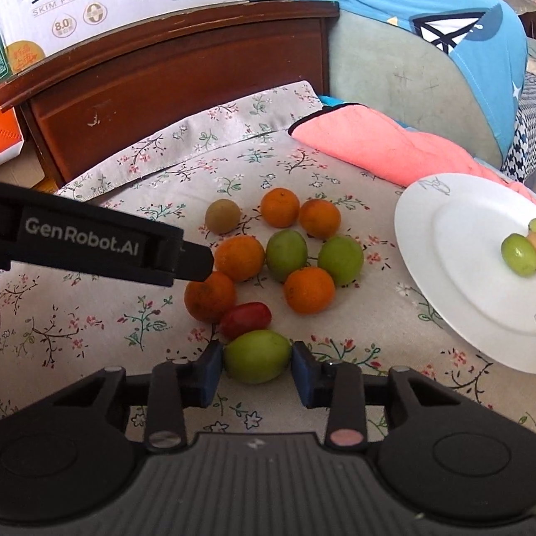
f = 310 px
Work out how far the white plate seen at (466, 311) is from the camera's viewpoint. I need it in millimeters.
Roughly 161 millimeters.
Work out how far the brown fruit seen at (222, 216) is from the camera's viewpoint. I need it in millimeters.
Roughly 233 millimeters.
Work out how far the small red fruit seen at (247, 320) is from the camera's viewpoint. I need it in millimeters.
Roughly 172 millimeters.
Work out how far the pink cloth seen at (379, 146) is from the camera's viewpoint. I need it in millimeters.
Roughly 279 millimeters.
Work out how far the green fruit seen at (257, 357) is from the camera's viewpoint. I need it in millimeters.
Roughly 129 millimeters.
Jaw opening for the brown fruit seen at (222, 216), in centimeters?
Roughly 2.8 centimeters.
